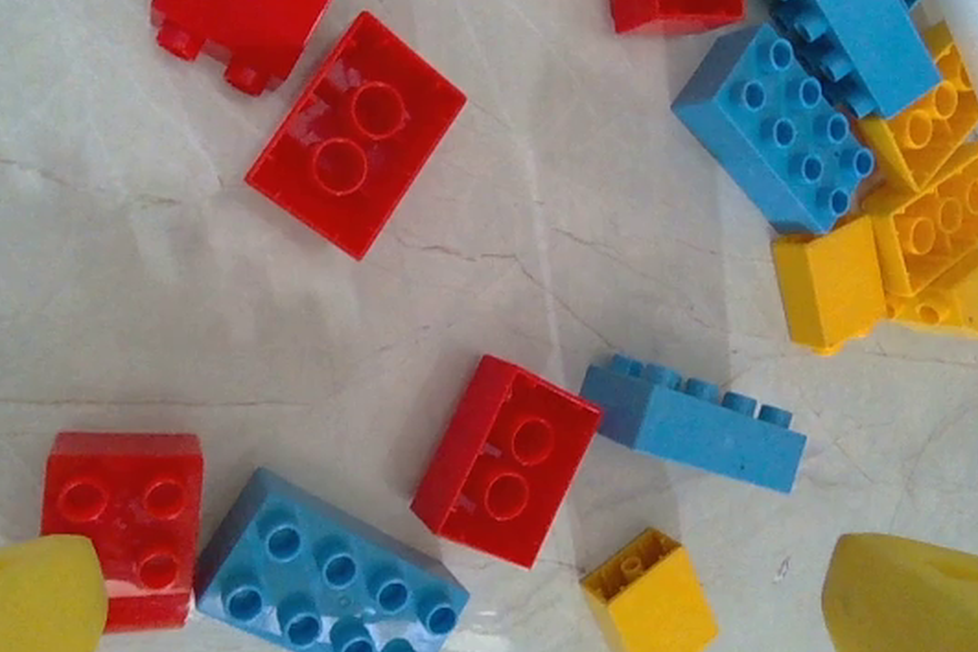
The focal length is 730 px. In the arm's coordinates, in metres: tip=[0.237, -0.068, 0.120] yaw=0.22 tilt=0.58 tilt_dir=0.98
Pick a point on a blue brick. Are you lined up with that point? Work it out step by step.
Blue brick: at (330, 582)
Going straight down, the gripper lands at: (287, 412)
Error right in the image ≈ 0.004 m
Error up in the image ≈ -0.037 m
Image right, in the arm's axes = (cos(yaw), sin(yaw)) = (cos(0.22), sin(0.22)) = (0.976, 0.218)
Image up, in the arm's axes = (-sin(yaw), cos(yaw)) = (-0.218, 0.976)
Move = error right * image right + error up * image up = 0.004 * (0.976, 0.218) + (-0.037) * (-0.218, 0.976) = (0.012, -0.035) m
Target = tip + move = (0.237, -0.068) + (0.012, -0.035) = (0.249, -0.103) m
Length of the move = sqrt(0.012^2 + (-0.035)^2) = 0.037 m
Lined up (within 0.02 m)? 0.037 >= 0.02, so no
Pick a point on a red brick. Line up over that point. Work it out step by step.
Red brick: at (505, 459)
Going straight down, the gripper lands at: (287, 412)
Error right in the image ≈ 0.053 m
Error up in the image ≈ -0.014 m
Image right, in the arm's axes = (cos(yaw), sin(yaw)) = (cos(0.22), sin(0.22)) = (0.976, 0.218)
Image up, in the arm's axes = (-sin(yaw), cos(yaw)) = (-0.218, 0.976)
Move = error right * image right + error up * image up = 0.053 * (0.976, 0.218) + (-0.014) * (-0.218, 0.976) = (0.055, -0.002) m
Target = tip + move = (0.237, -0.068) + (0.055, -0.002) = (0.292, -0.070) m
Length of the move = sqrt(0.055^2 + (-0.002)^2) = 0.055 m
Already lined up (within 0.02 m)? 0.055 >= 0.02, so no
